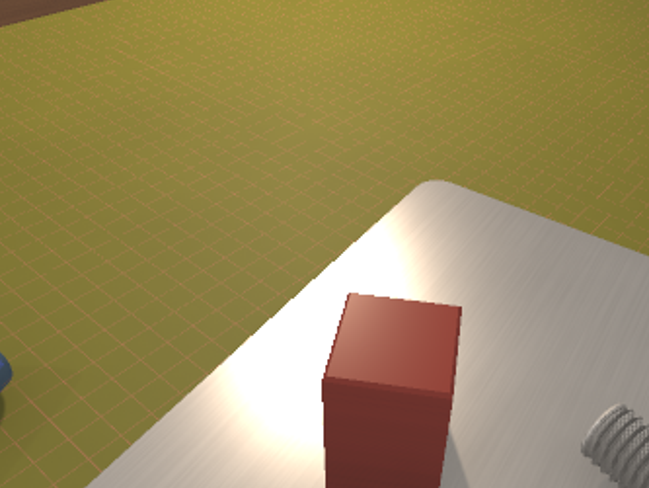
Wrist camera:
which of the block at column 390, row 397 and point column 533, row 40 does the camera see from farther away point column 533, row 40
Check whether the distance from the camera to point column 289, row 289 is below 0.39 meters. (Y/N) Y
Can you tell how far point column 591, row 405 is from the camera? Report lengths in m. 0.209
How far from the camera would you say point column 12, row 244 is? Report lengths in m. 0.284
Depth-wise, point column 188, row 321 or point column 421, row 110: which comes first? point column 188, row 321
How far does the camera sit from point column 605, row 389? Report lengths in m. 0.214
